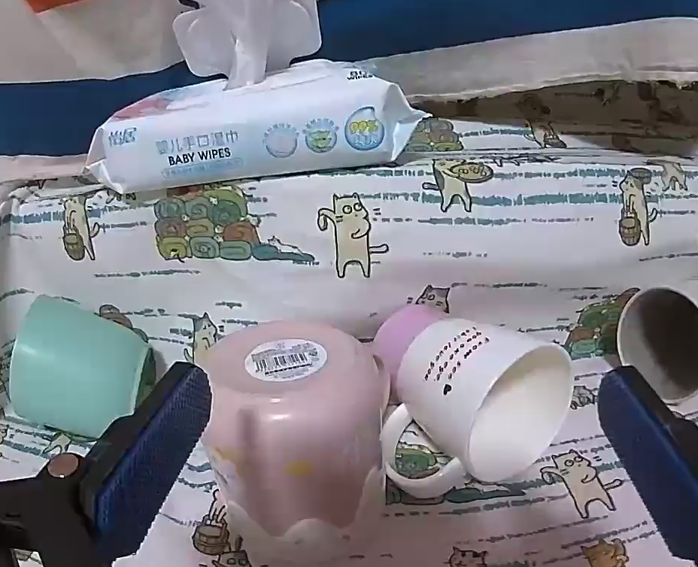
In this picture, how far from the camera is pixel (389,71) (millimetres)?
343 mm
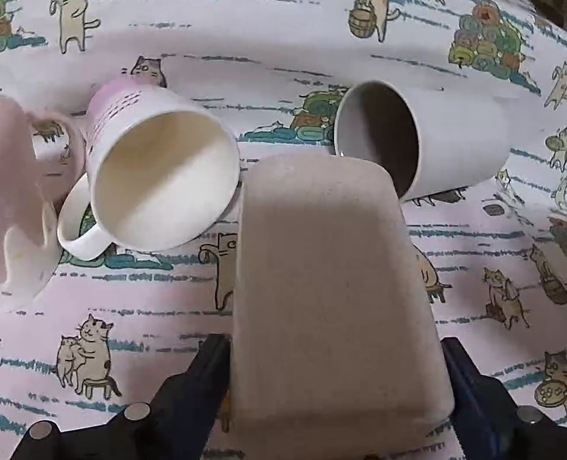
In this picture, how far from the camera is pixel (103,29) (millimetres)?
184 mm
